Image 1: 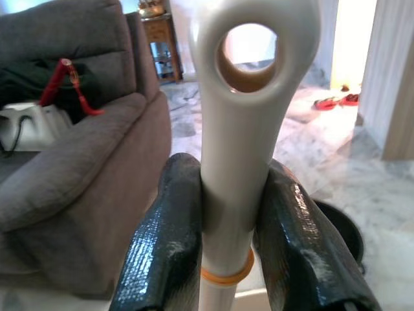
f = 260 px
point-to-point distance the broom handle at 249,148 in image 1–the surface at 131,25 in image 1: 120 cm.
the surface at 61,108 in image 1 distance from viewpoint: 96 cm.
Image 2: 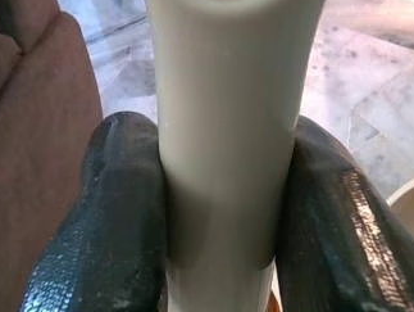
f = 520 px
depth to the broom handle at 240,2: 6 cm.
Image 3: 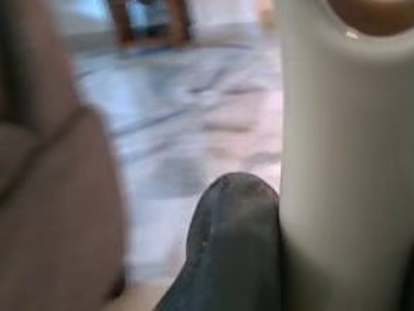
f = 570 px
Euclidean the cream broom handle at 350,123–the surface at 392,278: 3 cm.
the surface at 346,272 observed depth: 8 cm.
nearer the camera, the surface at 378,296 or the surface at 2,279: The surface at 378,296.
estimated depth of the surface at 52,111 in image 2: 98 cm.
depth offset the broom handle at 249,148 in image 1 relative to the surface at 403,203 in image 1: -97 cm.
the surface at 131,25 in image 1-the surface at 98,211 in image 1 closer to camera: The surface at 98,211 in image 1.
